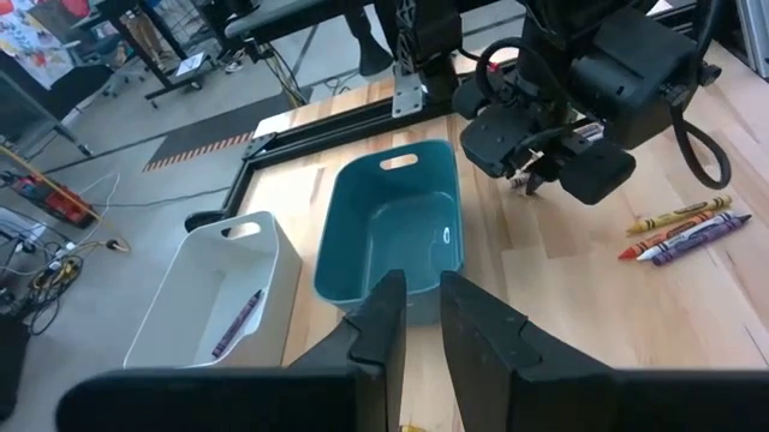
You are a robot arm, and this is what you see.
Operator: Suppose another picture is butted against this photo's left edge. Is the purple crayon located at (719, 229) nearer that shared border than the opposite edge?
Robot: no
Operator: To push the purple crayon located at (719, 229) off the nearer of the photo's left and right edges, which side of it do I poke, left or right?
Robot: left
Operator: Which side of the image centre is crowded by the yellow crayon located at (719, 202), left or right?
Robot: right
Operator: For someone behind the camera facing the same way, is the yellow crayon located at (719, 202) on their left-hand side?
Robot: no
